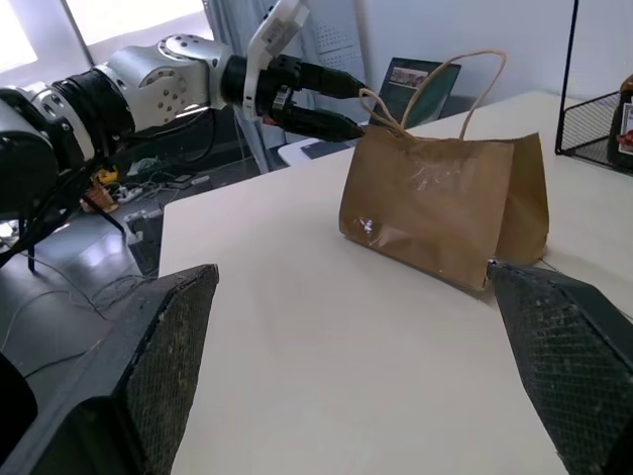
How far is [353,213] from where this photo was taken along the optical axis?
46.3 centimetres

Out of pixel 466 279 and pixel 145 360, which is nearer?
pixel 145 360

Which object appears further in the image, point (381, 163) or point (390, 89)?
point (390, 89)

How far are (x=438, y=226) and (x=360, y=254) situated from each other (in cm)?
10.6

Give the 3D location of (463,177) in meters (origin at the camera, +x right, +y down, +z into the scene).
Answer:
(0.133, -0.054, 0.360)

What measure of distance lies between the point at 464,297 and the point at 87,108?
0.37 m

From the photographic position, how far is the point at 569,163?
536 mm

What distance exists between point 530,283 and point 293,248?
1.366 ft

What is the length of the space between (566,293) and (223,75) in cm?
37.4

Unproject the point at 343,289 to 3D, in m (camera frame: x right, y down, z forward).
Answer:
(0.028, 0.053, 0.409)

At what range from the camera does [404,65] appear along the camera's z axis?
1.14m

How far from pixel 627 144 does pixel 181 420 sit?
1.910ft

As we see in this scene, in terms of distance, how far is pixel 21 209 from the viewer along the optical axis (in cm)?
30.6

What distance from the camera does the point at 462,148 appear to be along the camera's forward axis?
1.187 ft

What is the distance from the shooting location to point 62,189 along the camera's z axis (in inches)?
13.15

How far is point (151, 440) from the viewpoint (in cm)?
6.3

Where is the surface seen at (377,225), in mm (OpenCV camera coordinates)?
(67, -13, 440)

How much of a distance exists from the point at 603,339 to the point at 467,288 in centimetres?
32.4

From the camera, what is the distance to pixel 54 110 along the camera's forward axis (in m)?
0.32

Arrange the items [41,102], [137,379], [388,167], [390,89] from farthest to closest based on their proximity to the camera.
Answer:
[390,89] → [388,167] → [41,102] → [137,379]

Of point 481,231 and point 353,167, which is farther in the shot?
point 353,167

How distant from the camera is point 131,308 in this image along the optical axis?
7.1cm

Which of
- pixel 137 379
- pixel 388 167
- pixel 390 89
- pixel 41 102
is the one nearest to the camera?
pixel 137 379
